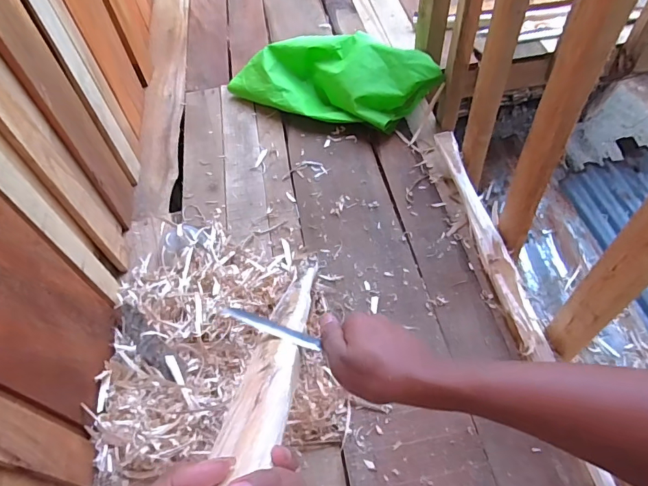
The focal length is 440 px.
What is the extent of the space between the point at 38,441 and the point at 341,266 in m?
0.502

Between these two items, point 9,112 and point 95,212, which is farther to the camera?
point 95,212

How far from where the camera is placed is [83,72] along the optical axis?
82.6 cm

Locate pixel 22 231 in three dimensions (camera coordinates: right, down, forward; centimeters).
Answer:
(-37.8, -1.4, 55.3)

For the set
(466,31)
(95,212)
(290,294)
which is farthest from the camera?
(466,31)

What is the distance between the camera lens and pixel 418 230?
84.8 centimetres

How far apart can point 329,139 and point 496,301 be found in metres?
0.515

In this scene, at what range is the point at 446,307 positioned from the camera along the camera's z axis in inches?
29.08

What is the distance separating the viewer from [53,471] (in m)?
0.546

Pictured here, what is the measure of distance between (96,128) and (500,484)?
0.898m

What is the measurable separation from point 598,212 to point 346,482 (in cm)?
118.4

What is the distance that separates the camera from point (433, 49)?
104.2 cm

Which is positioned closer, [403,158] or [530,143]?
[530,143]

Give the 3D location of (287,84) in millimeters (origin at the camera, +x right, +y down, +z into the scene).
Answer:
(-88, -381, 1060)

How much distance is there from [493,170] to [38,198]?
0.790 metres

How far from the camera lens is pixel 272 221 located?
885mm

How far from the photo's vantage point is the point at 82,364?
25.24 inches

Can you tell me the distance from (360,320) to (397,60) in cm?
74.6

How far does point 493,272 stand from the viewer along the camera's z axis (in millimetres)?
743

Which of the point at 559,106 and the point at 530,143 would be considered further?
the point at 530,143

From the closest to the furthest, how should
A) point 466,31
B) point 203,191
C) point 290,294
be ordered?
point 290,294, point 466,31, point 203,191

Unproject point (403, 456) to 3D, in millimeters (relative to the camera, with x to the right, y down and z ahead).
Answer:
(110, 295, 608)

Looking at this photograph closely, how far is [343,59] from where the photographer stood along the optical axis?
103.1 cm
